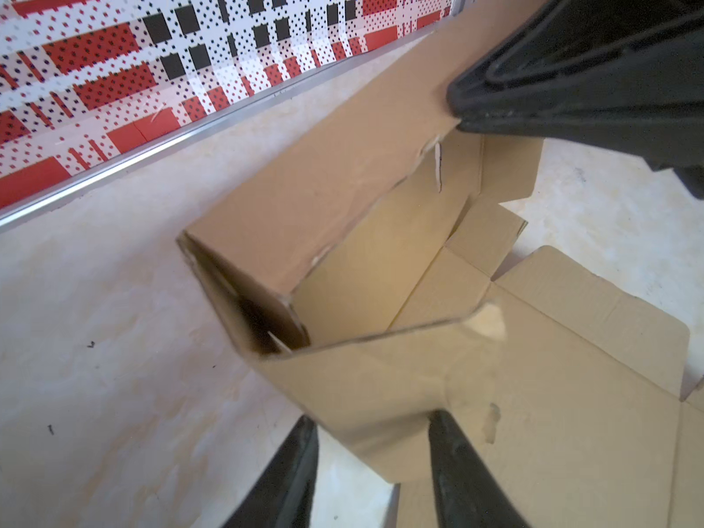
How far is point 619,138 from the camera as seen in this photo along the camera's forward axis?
0.08m

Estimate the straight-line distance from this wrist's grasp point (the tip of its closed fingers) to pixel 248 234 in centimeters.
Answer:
6.8

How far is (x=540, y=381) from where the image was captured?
0.20m

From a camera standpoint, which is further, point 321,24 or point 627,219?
point 321,24

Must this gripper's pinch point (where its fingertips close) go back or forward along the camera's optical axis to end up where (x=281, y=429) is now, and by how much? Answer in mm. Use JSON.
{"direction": "forward", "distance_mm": 99}

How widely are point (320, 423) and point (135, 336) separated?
0.19m

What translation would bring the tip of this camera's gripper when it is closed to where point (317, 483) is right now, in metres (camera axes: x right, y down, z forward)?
(-0.026, 0.072, 0.085)

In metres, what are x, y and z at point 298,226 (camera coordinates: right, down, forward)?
(-0.014, -0.010, 0.083)

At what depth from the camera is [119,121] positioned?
327 millimetres

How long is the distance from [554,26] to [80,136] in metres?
0.40

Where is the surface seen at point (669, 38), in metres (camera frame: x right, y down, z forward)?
(0.080, -0.053, 0.068)

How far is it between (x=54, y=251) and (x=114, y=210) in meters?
0.05

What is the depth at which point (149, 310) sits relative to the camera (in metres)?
0.23

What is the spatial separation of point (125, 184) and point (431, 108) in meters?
0.30

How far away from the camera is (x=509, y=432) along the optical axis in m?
0.18

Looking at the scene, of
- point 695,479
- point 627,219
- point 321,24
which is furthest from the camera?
point 321,24

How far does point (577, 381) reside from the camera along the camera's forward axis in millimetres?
196

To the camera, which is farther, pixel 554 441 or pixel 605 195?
pixel 605 195

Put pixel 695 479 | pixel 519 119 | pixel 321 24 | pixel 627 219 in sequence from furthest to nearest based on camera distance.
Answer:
1. pixel 321 24
2. pixel 627 219
3. pixel 695 479
4. pixel 519 119

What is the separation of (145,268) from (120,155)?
0.16 m

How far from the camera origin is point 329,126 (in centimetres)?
10.6

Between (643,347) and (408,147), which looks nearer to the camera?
(408,147)

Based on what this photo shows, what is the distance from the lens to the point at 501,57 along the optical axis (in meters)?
0.10

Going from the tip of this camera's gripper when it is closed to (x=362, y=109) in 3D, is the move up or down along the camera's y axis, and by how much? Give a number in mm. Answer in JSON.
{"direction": "up", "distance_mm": 103}

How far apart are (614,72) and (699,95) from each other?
0.070 feet

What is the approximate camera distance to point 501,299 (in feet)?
0.76

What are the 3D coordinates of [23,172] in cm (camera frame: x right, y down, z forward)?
(-30.3, -8.0, 30.1)
